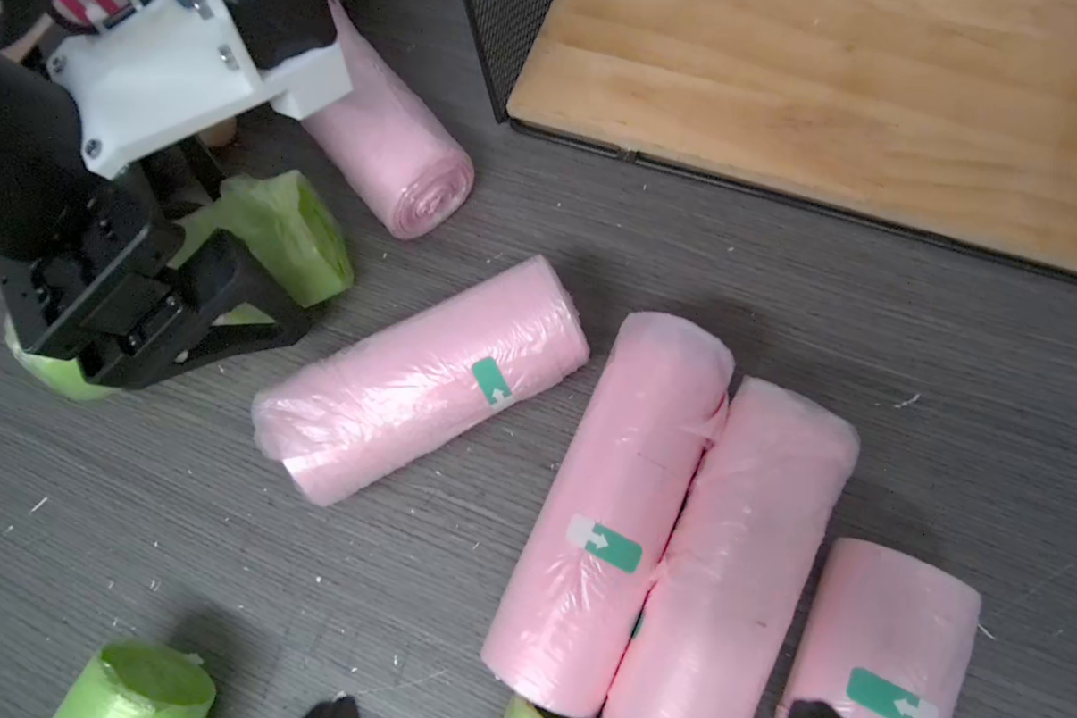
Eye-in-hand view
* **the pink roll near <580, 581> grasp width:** 47 mm.
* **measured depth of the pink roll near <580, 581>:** 212 mm.
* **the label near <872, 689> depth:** 190 mm.
